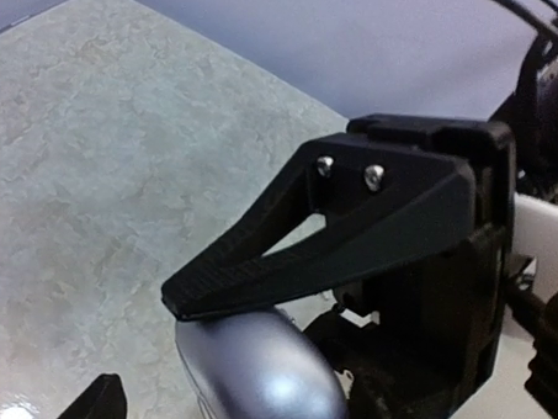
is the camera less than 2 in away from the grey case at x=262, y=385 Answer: No
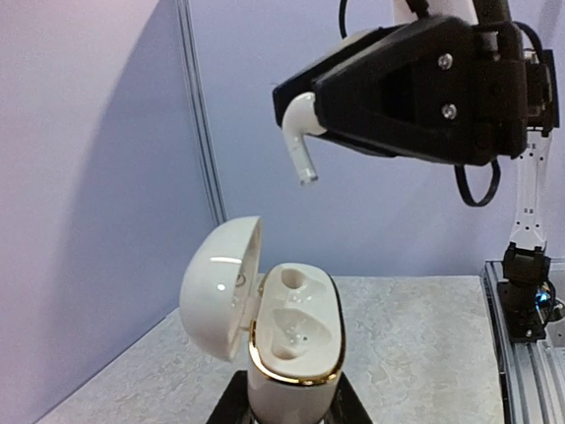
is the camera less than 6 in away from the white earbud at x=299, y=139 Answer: Yes
